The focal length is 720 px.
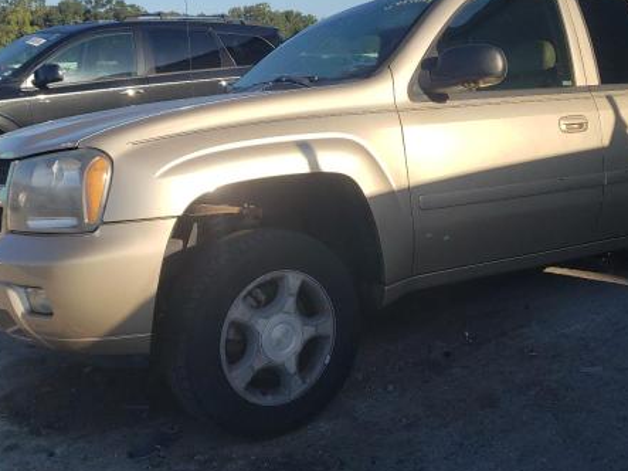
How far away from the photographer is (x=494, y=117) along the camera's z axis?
318 cm

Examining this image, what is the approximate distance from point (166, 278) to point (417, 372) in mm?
1240

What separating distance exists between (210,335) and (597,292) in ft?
8.27

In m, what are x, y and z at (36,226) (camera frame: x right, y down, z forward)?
(-0.95, -0.03, 2.53)

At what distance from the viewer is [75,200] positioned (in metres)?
2.44

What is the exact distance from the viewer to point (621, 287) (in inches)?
163

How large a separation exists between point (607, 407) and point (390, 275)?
3.22 feet

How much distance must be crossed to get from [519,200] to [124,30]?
519 centimetres

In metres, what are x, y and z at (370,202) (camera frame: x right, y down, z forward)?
(0.22, -0.13, 2.83)

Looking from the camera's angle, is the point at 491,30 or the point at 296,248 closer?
the point at 296,248

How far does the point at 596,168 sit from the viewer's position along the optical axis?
3494mm

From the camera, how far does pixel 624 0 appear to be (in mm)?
3903

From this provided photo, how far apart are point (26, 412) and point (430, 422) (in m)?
1.64

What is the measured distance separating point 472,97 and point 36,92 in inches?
198

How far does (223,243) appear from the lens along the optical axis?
101 inches

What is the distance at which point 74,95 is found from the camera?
6934 millimetres

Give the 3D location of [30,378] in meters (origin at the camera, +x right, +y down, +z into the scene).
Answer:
(-1.28, 0.64, 3.38)

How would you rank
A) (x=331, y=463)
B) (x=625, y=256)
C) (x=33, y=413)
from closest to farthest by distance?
(x=331, y=463) → (x=33, y=413) → (x=625, y=256)

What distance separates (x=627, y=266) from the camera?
14.9 feet

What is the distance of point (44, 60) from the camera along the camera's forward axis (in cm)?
694

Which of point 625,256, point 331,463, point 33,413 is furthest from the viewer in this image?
point 625,256

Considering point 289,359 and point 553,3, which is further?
point 553,3
